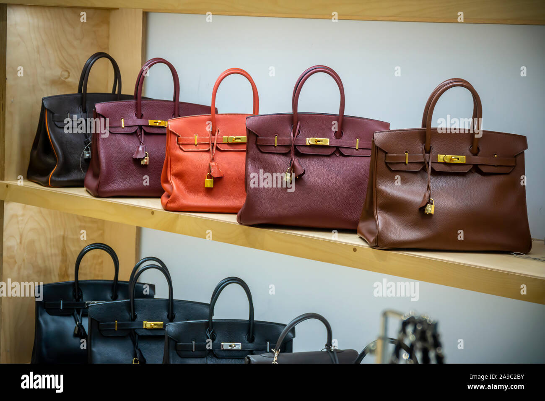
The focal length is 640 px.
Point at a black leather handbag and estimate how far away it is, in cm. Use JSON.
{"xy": [73, 143], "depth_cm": 176.9}
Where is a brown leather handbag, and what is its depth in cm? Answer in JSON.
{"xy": [447, 186], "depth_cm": 131.4}
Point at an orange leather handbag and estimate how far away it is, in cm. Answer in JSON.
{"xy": [206, 159], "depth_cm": 157.5}
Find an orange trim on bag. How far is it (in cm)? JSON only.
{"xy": [52, 147], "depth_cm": 176.6}
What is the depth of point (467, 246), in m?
1.31
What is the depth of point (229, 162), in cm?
156.9
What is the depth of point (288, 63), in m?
1.80
